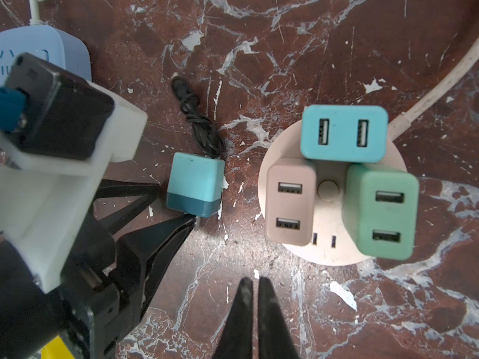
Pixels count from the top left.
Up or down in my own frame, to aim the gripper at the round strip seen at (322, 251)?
Down
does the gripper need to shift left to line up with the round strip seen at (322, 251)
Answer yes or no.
No
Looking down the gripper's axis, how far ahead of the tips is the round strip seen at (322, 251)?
56 mm
